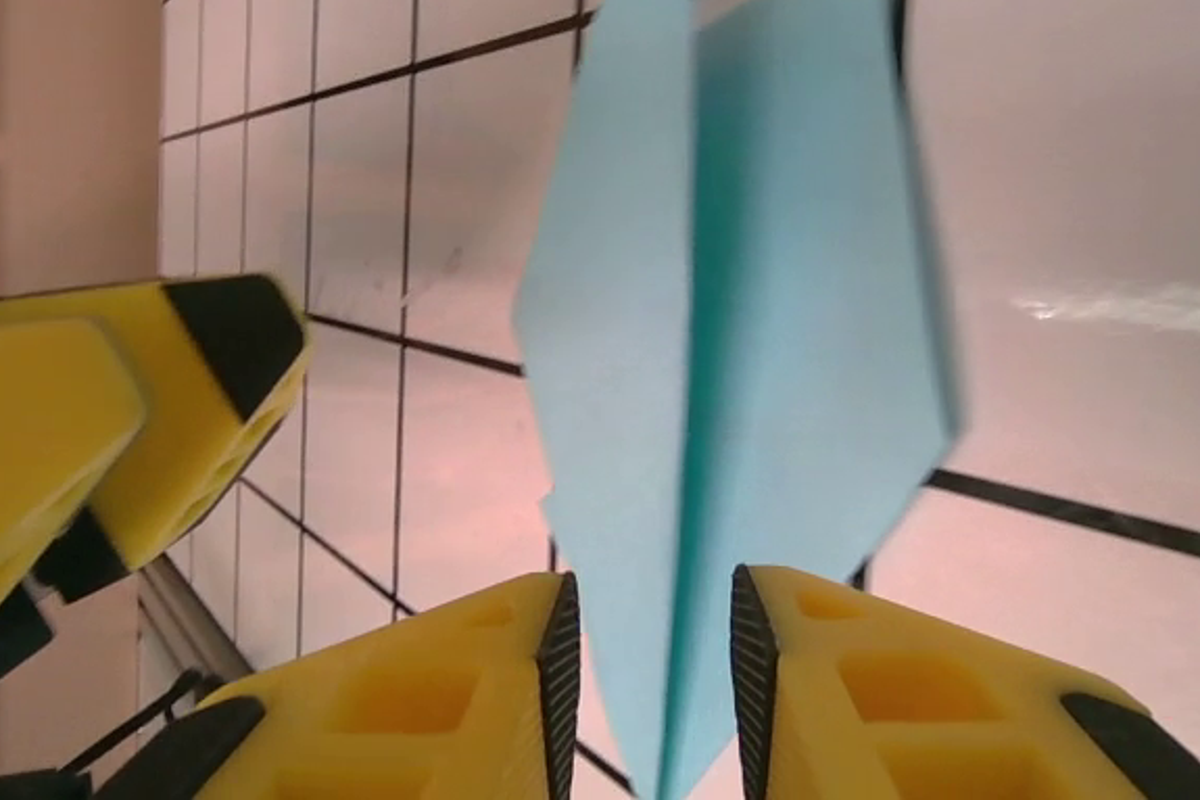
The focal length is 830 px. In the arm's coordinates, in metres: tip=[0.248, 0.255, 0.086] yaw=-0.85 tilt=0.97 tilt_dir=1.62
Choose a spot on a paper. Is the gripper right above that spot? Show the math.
Paper: at (729, 299)
Going straight down, the gripper lands at: (986, 518)
Error right in the picture ≈ -0.057 m
Error up in the picture ≈ 0.042 m
Picture right, in the arm's axes = (cos(yaw), sin(yaw)) = (cos(-0.85), sin(-0.85)) = (0.660, -0.751)
Picture up, in the arm's axes = (-sin(yaw), cos(yaw)) = (0.751, 0.660)
Move = error right × picture right + error up × picture up = -0.057 × (0.660, -0.751) + 0.042 × (0.751, 0.660) = (-0.006, 0.071) m
Target = tip + move = (0.248, 0.255) + (-0.006, 0.071) = (0.242, 0.326) m
Distance to move = √((-0.006)² + 0.071²) = 0.071 m
Lined up (within 0.02 m)? 0.071 ≥ 0.02, so no
